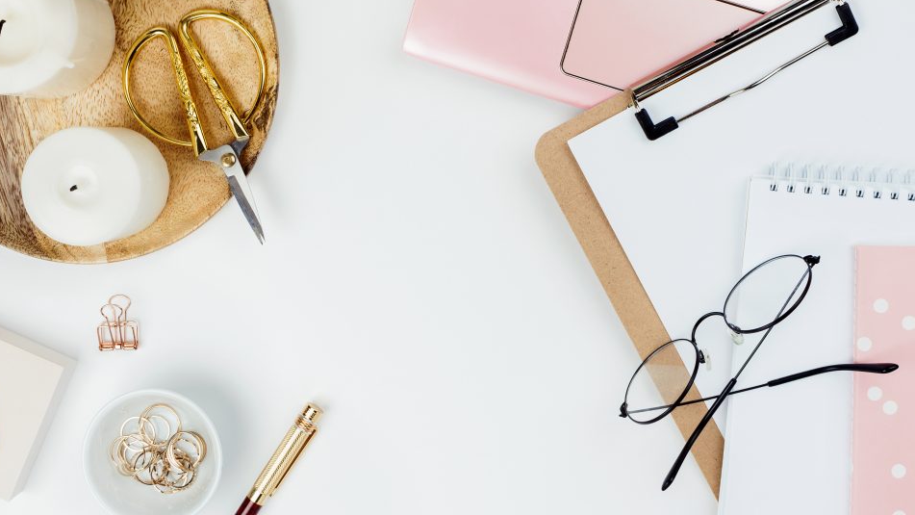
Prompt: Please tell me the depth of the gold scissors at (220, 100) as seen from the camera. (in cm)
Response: 53.0 cm.

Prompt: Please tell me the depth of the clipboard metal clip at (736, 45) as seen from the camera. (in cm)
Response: 52.9 cm.

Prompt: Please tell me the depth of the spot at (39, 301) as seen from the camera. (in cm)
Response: 57.2 cm.

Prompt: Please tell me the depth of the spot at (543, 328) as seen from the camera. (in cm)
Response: 56.4 cm.

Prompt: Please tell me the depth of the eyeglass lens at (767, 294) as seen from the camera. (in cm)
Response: 53.3 cm.

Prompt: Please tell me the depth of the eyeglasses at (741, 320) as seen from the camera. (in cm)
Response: 53.7 cm.

